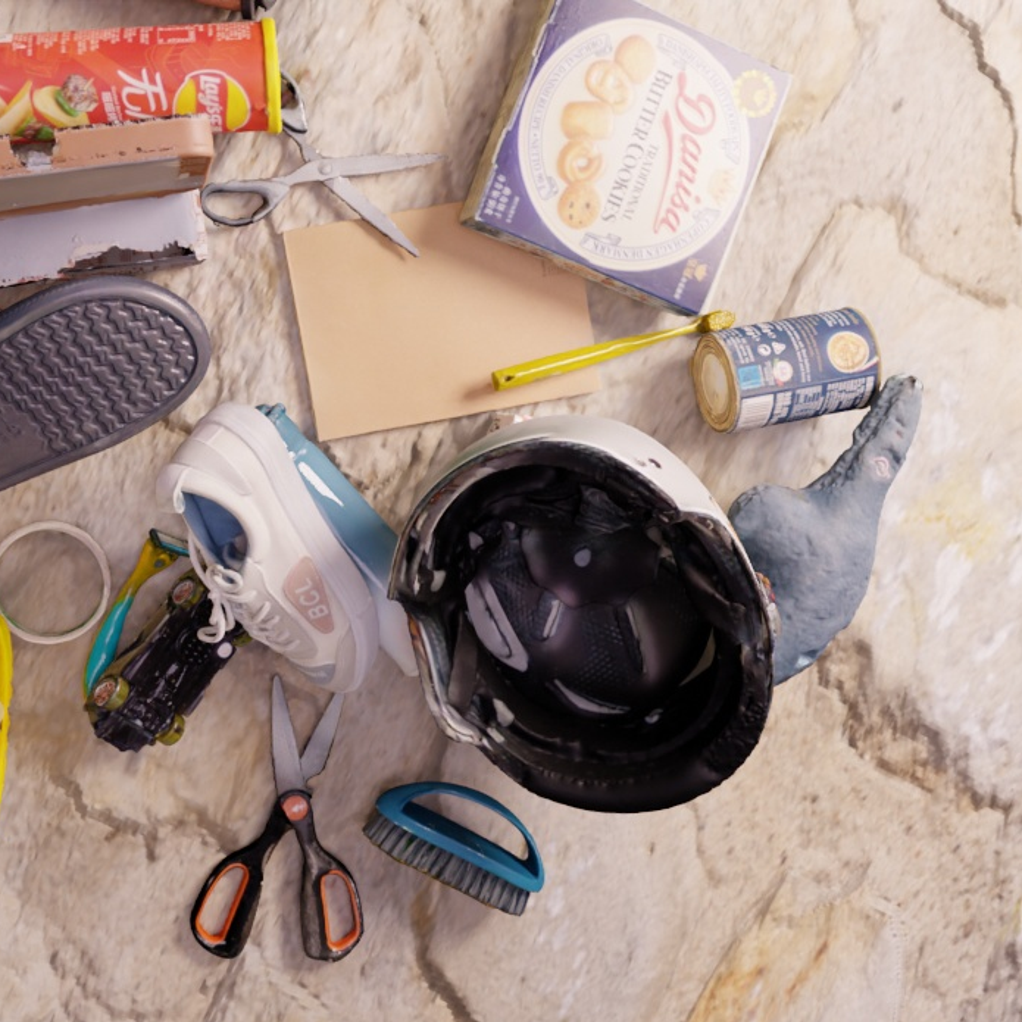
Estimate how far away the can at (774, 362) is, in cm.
96.5
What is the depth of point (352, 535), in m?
0.910
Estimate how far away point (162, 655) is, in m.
0.924
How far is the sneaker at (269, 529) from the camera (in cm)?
88.6
